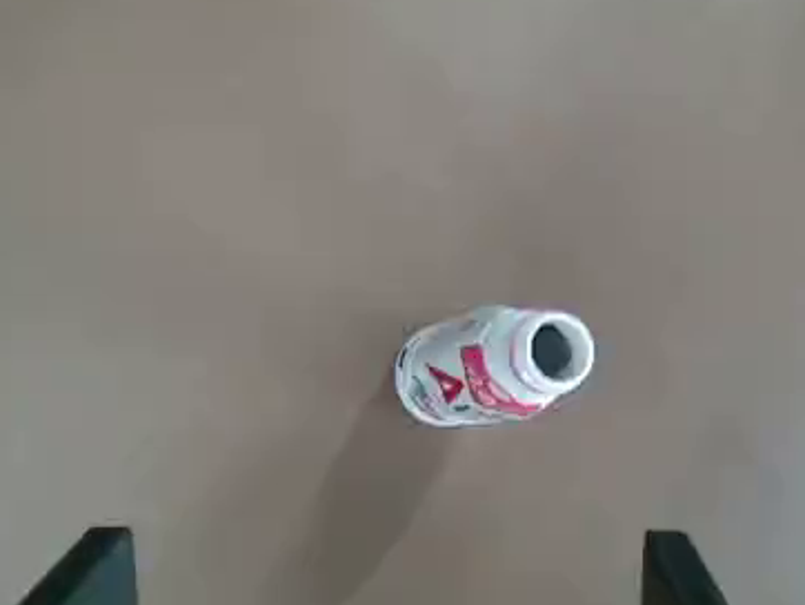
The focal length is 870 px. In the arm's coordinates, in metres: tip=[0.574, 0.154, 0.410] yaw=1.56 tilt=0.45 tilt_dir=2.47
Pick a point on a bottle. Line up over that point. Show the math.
Bottle: pixel (494, 368)
Going straight down, the gripper lands at: (251, 484)
Gap right in the picture ≈ 0.103 m
Gap up in the picture ≈ 0.059 m
Picture right, in the arm's axes = (cos(yaw), sin(yaw)) = (cos(1.56), sin(1.56)) = (0.011, 1.000)
Picture up, in the arm's axes = (-sin(yaw), cos(yaw)) = (-1.000, 0.011)
Move = gap right × picture right + gap up × picture up = 0.103 × (0.011, 1.000) + 0.059 × (-1.000, 0.011) = (-0.058, 0.104) m
Target = tip + move = (0.574, 0.154) + (-0.058, 0.104) = (0.516, 0.258) m
Length of the move = √((-0.058)² + 0.104²) = 0.119 m
Lined up before moving (within 0.02 m)? 0.119 ≥ 0.02, so no
